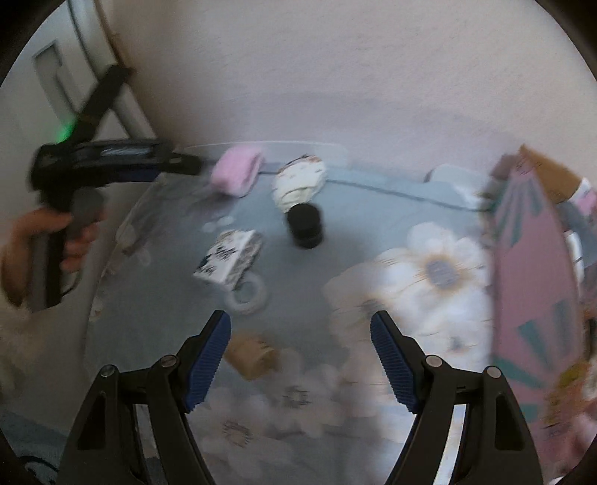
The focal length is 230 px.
Pixel (x=142, y=307) and pixel (x=257, y=169) differ in depth, and the closer of them is pixel (x=142, y=307).
The nearer to the camera, of pixel (x=370, y=411) and pixel (x=252, y=174), is pixel (x=370, y=411).
The estimated distance from pixel (x=142, y=307) to pixel (x=306, y=123) is 11.2 inches.
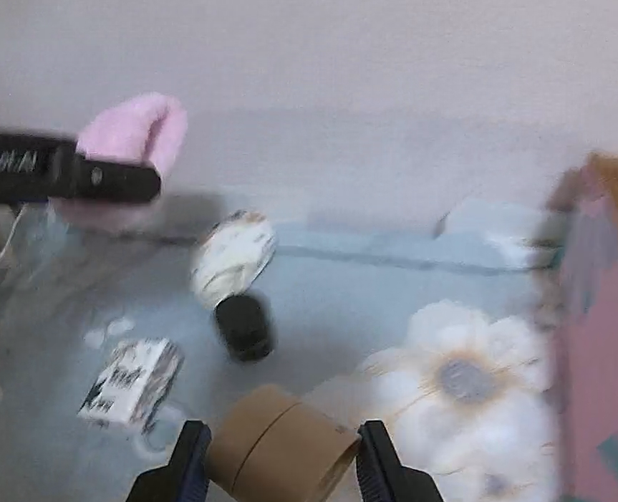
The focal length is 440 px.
The nearer to the camera, of pixel (x=523, y=291) and pixel (x=533, y=22), is pixel (x=533, y=22).
The estimated distance from pixel (x=523, y=291) to pixel (x=482, y=296) is 1.4 inches.
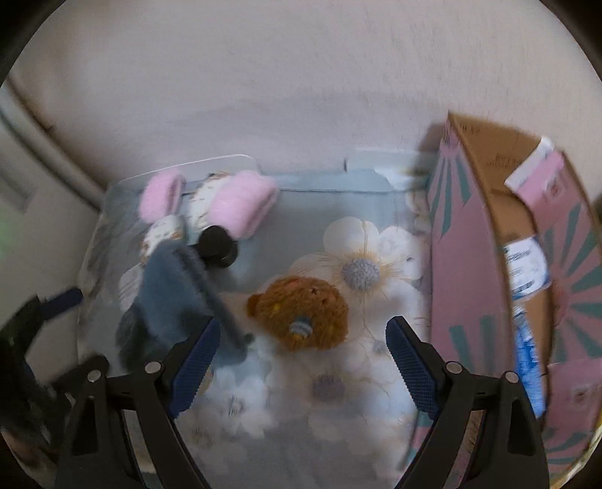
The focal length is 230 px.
The nearer to the camera, of pixel (x=228, y=430) and pixel (x=208, y=208), is pixel (x=228, y=430).
The estimated distance from pixel (x=208, y=208) to pixel (x=209, y=390) is 7.2 inches.
